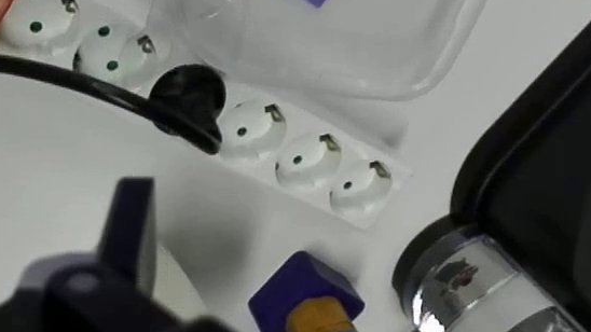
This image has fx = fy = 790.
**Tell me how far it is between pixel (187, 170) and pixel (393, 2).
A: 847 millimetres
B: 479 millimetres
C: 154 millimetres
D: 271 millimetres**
C

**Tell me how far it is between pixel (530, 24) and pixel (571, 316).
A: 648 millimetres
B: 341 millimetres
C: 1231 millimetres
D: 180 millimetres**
D

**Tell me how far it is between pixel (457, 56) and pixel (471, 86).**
27 millimetres

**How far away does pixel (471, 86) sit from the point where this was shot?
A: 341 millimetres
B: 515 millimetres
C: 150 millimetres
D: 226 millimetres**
B

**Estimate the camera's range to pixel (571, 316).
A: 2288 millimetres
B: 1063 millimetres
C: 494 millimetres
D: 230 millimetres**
C

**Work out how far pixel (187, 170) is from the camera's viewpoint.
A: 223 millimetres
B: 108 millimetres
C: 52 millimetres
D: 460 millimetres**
D

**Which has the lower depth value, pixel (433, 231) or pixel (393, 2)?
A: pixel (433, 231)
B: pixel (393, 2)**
B

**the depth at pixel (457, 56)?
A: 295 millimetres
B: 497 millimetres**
B

